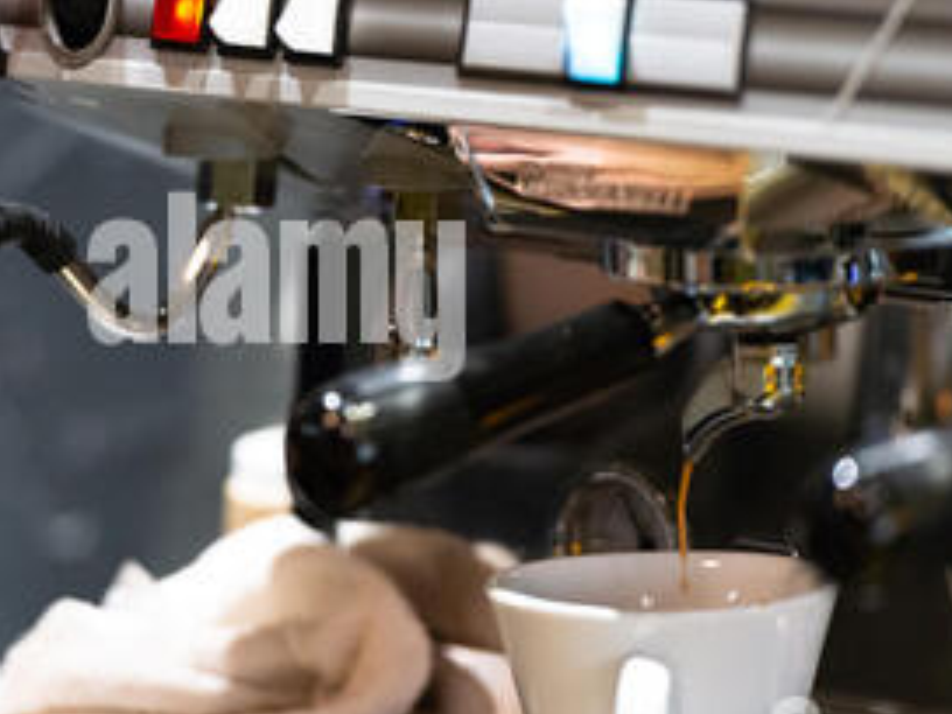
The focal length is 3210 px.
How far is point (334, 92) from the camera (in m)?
0.961
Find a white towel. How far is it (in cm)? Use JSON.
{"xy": [194, 673], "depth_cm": 121.1}
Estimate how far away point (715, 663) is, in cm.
95.1
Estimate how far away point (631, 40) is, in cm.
90.8
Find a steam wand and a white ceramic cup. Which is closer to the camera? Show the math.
Steam wand: pixel (54, 264), depth ~ 108.6 cm
White ceramic cup: pixel (663, 680), depth ~ 94.4 cm
Compare the depths: 94.4 < 108.6
Closer: white ceramic cup
